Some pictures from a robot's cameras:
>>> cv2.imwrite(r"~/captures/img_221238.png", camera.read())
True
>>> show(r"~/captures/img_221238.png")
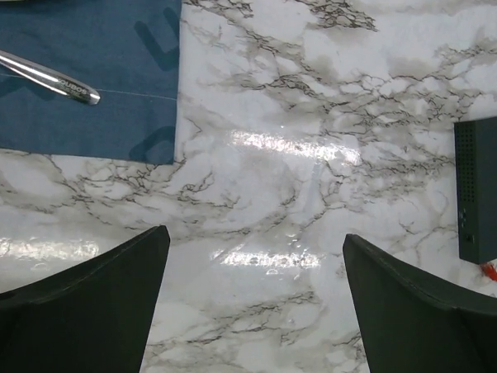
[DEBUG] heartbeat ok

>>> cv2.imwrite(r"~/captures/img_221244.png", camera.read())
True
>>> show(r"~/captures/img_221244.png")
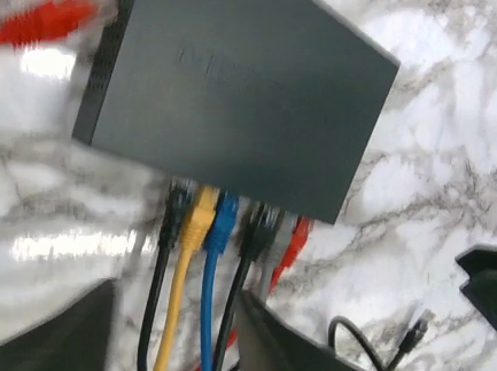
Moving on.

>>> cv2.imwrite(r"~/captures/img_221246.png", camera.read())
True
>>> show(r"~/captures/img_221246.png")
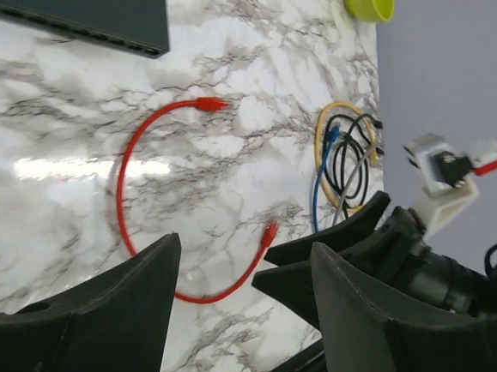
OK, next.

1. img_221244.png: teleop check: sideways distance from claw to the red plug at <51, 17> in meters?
Roughly 0.045 meters left.
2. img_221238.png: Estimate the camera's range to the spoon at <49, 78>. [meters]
Looks like 0.218 meters.
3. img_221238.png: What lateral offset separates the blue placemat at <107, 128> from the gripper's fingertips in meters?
0.110 meters left.
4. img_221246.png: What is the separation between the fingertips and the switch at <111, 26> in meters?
My estimate: 0.230 meters.
